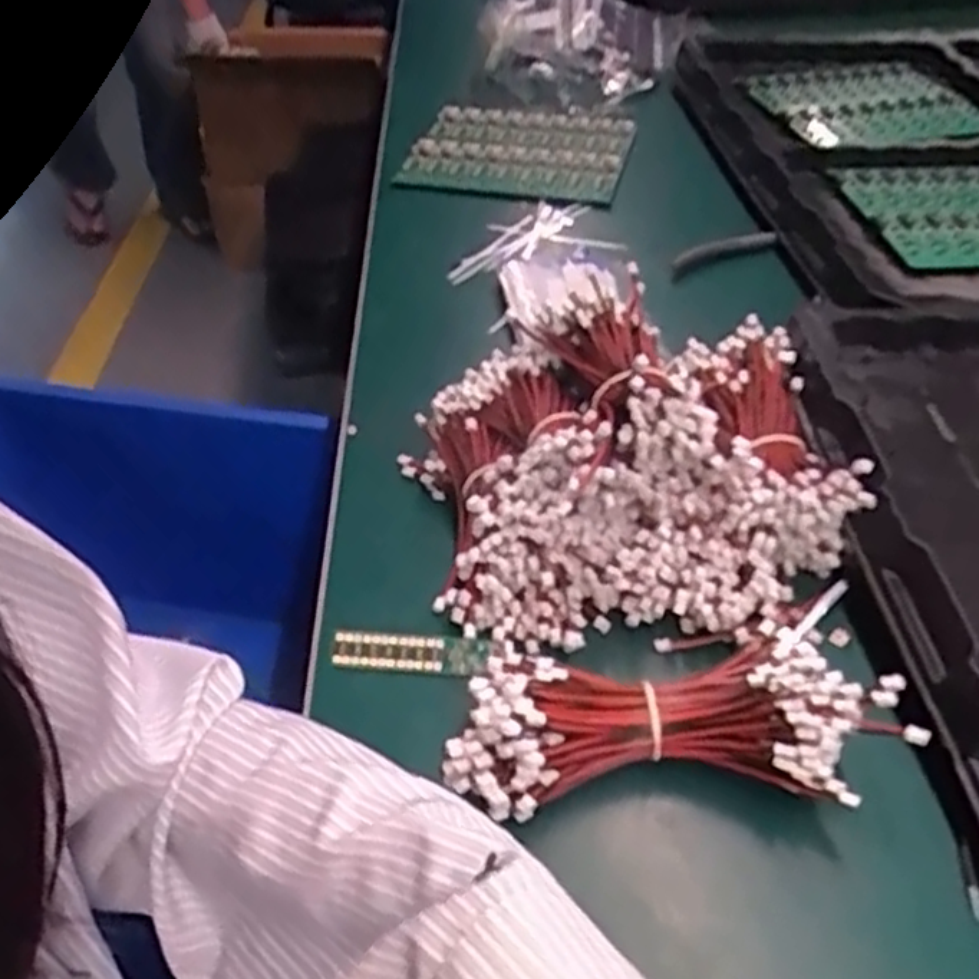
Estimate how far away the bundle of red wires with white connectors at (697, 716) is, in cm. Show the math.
Edge pixels: (443, 758), (929, 737)
True span: about 21.1 cm
Apparent span = sqrt((929 - 443)^2 + (758 - 737)^2) = 486 px
Focal length: about 930 px
Depth = focal length * true span / apparent span = 930 * 21.1 / 486 = 40.4 cm
